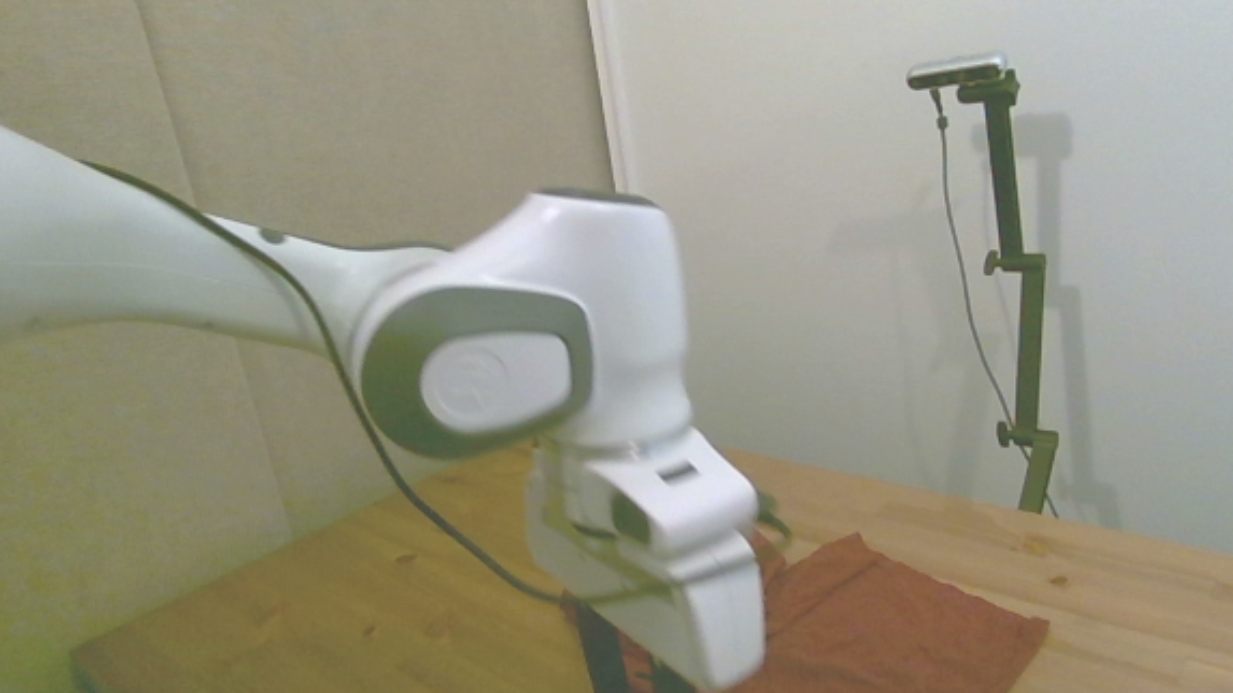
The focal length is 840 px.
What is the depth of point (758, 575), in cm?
43.1
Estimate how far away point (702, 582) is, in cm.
41.2
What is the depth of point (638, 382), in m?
0.432
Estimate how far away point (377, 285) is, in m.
0.448
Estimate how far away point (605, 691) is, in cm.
53.7
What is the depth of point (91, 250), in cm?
36.5
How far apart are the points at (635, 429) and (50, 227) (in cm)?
26.6
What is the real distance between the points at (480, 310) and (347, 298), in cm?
12.9
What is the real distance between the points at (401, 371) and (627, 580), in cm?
18.4
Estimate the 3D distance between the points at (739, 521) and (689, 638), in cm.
6.8
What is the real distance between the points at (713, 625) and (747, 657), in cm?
3.1
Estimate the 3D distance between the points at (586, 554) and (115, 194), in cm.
30.7
